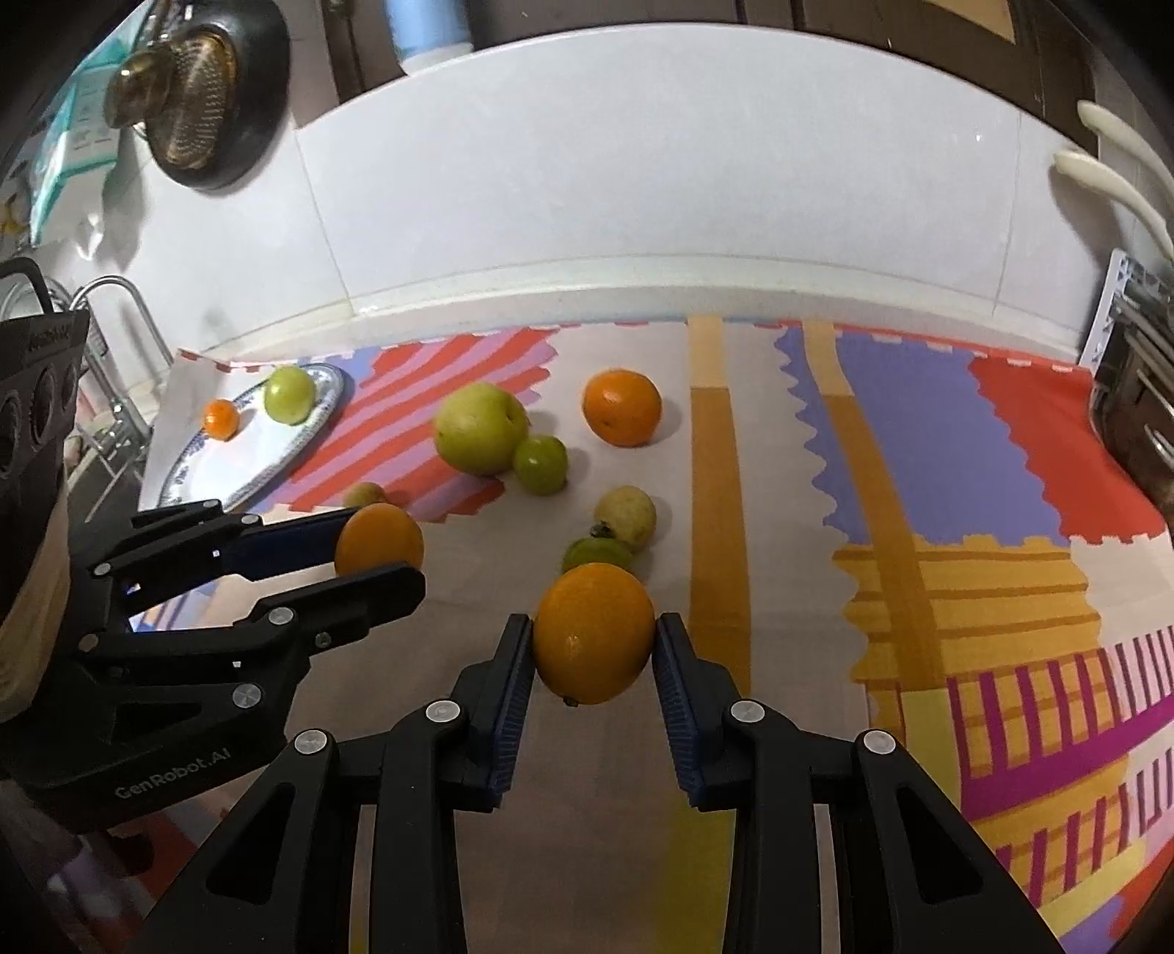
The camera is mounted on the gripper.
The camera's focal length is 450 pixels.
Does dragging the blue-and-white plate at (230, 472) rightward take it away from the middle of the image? no
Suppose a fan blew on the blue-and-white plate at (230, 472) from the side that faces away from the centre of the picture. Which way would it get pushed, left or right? right
